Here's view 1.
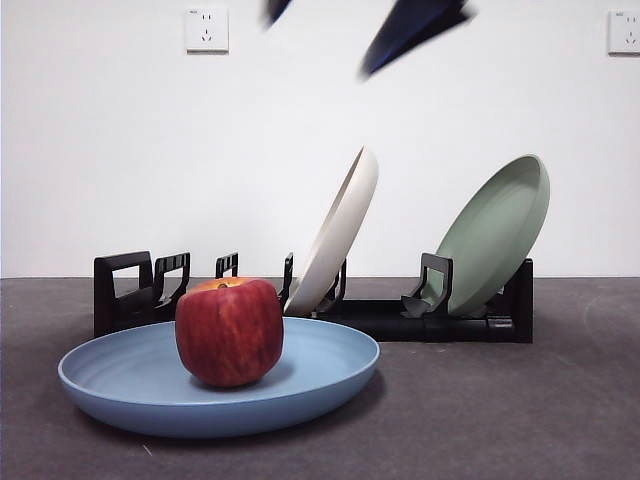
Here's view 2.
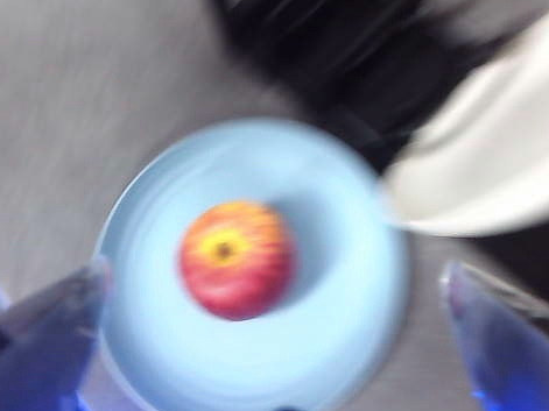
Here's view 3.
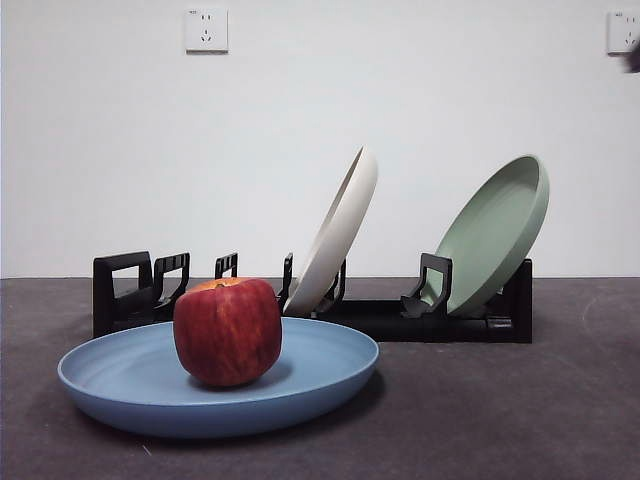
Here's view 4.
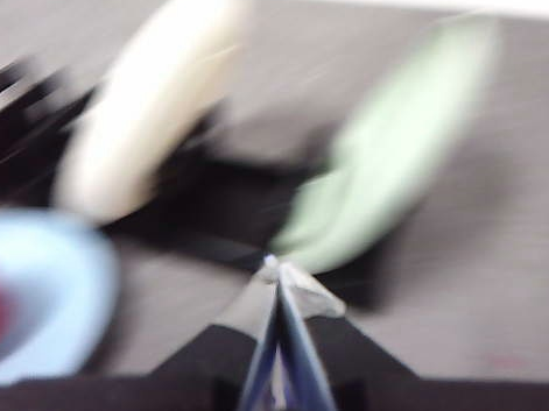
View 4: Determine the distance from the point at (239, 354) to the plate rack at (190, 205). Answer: 14.0 inches
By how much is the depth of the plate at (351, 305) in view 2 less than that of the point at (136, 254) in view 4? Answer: 3.1 inches
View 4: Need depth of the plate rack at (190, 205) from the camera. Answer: 17.1 inches
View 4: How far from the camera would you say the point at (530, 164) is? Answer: 18.1 inches
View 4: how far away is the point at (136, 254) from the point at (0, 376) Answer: 4.8 inches
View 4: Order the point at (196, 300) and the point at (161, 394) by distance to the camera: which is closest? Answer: the point at (161, 394)
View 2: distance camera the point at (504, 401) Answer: 3.4 inches
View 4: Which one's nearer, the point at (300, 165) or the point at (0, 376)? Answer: the point at (0, 376)
